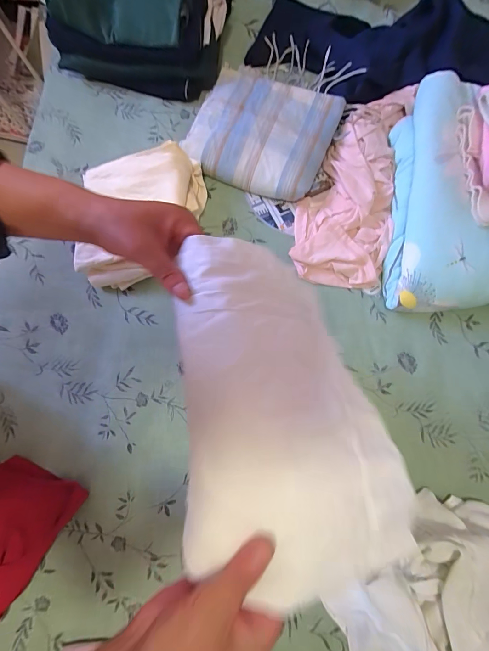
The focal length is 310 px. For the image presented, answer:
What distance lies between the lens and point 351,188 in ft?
1.94

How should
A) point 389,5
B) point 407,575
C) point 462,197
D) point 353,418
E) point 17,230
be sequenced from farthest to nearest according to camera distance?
point 389,5
point 462,197
point 407,575
point 17,230
point 353,418

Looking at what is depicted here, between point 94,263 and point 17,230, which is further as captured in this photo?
point 94,263

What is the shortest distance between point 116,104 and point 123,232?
0.58 meters

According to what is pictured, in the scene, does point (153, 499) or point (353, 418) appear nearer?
point (353, 418)

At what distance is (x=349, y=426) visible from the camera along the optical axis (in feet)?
0.76

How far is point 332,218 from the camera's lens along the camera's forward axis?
0.59 meters

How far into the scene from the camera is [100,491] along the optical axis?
52.7cm

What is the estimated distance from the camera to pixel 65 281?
1.947 feet

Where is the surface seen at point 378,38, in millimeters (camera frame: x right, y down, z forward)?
(265, -570, 612)

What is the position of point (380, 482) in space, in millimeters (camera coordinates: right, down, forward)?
(98, 114, 223)

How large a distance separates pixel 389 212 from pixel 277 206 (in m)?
0.21

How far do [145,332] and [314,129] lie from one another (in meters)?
0.50

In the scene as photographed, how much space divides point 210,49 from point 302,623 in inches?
40.62

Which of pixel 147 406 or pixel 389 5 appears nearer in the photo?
pixel 147 406

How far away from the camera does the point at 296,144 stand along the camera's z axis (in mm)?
580

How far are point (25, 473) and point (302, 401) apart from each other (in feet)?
1.78

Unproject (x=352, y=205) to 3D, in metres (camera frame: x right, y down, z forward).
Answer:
(0.205, -0.228, 0.586)

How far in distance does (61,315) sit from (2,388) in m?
0.16

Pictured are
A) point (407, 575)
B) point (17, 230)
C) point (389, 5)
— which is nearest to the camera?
point (17, 230)

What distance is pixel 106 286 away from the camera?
0.59m

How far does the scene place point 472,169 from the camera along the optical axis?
21.29 inches

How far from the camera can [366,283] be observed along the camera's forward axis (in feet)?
1.91
